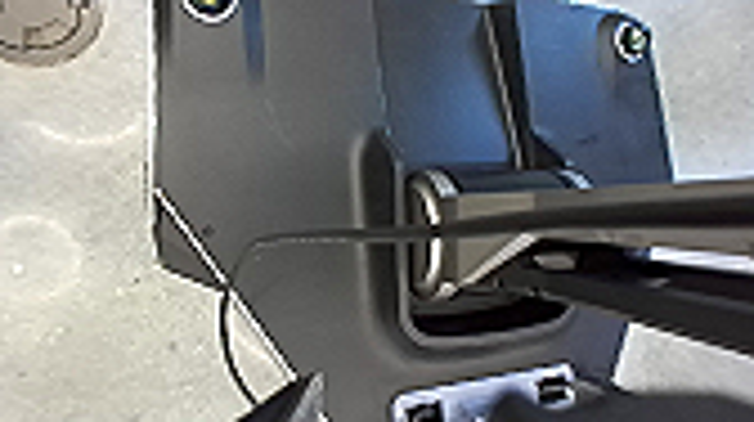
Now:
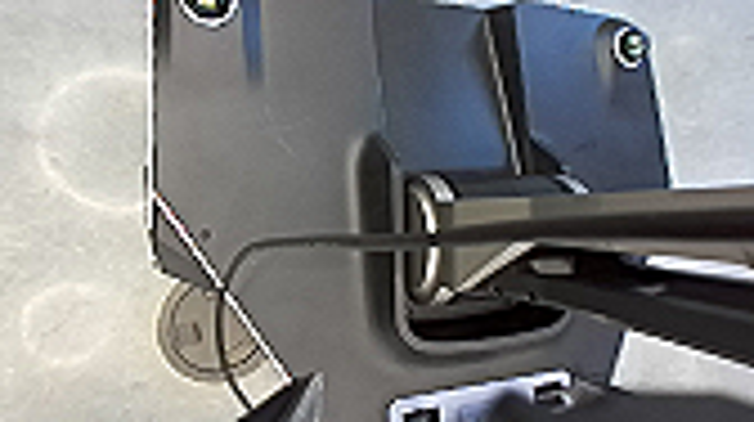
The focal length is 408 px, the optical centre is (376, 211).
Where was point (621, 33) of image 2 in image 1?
[622, 29]
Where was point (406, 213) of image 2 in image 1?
[408, 207]
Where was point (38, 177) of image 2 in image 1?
[39, 175]
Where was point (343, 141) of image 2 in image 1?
[345, 137]
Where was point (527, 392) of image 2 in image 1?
[530, 388]
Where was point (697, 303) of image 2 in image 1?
[702, 295]
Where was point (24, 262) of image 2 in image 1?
[27, 261]
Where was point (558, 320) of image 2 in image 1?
[560, 315]
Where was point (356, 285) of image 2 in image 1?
[360, 280]
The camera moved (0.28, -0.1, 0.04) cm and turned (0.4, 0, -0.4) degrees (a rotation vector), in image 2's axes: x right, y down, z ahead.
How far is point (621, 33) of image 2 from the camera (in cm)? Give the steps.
Match in image 1: (622, 29)
Lens distortion: small
Corrected for the turn = (622, 29) rotated by (-0.4, 0, 0.4) degrees = (622, 34)
Parallax in x = 622 - 621 = 1 px, too small to triangulate
Depth by eye ≈ 55.3 cm
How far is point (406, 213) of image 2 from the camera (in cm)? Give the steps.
Match in image 1: (408, 207)
Lens distortion: small
Corrected for the turn = (408, 207) rotated by (-0.4, 0, 0.4) degrees = (408, 210)
Parallax in y = 210 - 213 = -3 px, too small to triangulate
Depth by eye ≈ 38.2 cm
